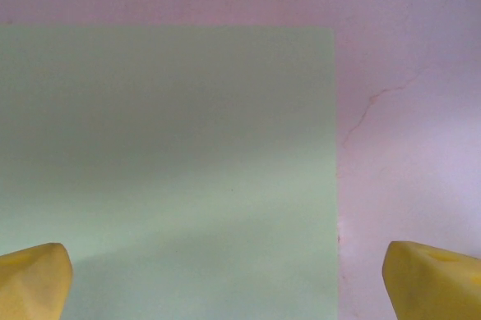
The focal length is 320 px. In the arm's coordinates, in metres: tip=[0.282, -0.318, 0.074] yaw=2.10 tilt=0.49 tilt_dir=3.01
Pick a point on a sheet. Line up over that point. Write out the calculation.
Sheet: pixel (147, 173)
Where the gripper would land: (186, 206)
Offset right in the picture ≈ -0.018 m
Offset up in the picture ≈ 0.017 m
Picture right, in the arm's axes = (cos(yaw), sin(yaw)) = (cos(2.10), sin(2.10)) = (-0.505, 0.863)
Picture up, in the arm's axes = (-sin(yaw), cos(yaw)) = (-0.863, -0.505)
Move = offset right × picture right + offset up × picture up = -0.018 × (-0.505, 0.863) + 0.017 × (-0.863, -0.505) = (-0.006, -0.024) m
New position = tip + move = (0.282, -0.318) + (-0.006, -0.024) = (0.276, -0.342) m
Distance to move = √((-0.006)² + (-0.024)²) = 0.025 m
Lined up before the move (within 0.02 m)? 0.025 ≥ 0.02, so no
